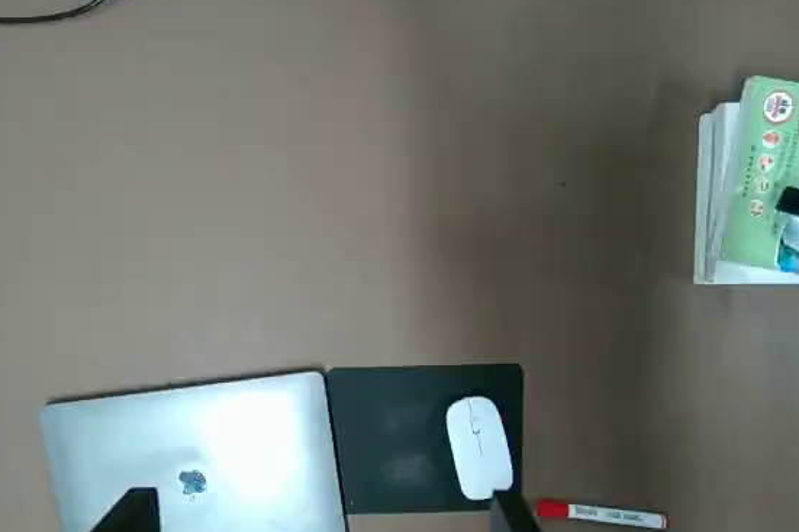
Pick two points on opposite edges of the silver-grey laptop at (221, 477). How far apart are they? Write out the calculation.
Real span ≈ 30.3 cm
Edges: (56, 498), (335, 464)
Span in the image = √((335 - 56)² + (498 - 464)²) = 281 px
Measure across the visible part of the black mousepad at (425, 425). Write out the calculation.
Real span ≈ 15.9 cm
Edges: (424, 367), (428, 511)
Span in the image = √((428 - 424)² + (511 - 367)²) = 144 px
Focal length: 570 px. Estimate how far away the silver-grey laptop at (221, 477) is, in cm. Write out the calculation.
Distance from the camera = focal length × real span / span in the image = 570 × 30.3 / 281 = 61.5 cm
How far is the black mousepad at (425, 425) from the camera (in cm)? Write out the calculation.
Distance from the camera = focal length × real span / span in the image = 570 × 15.9 / 144 = 62.9 cm
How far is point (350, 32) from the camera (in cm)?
55.8
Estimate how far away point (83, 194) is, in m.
0.57
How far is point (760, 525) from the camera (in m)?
0.62
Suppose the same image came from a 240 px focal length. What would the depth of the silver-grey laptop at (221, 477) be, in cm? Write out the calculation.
Distance from the camera = focal length × real span / span in the image = 240 × 30.3 / 281 = 25.9 cm
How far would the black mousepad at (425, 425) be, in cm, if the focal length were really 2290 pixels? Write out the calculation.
Distance from the camera = focal length × real span / span in the image = 2290 × 15.9 / 144 = 252.9 cm
